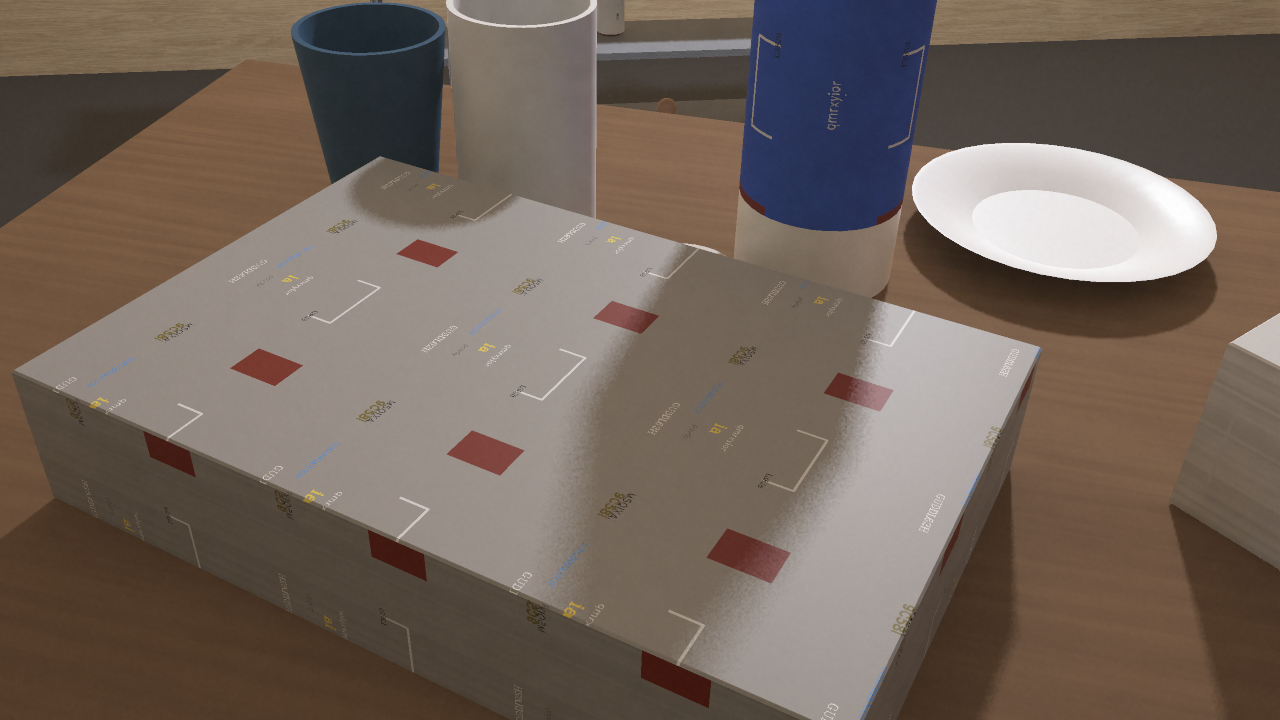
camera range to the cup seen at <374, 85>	54.8 centimetres.
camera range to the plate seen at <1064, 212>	62.5 centimetres.
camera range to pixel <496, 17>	57.8 centimetres.
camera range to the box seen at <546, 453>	37.1 centimetres.
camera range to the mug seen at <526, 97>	53.7 centimetres.
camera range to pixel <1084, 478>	45.6 centimetres.
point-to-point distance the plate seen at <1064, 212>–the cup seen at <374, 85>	35.6 centimetres.
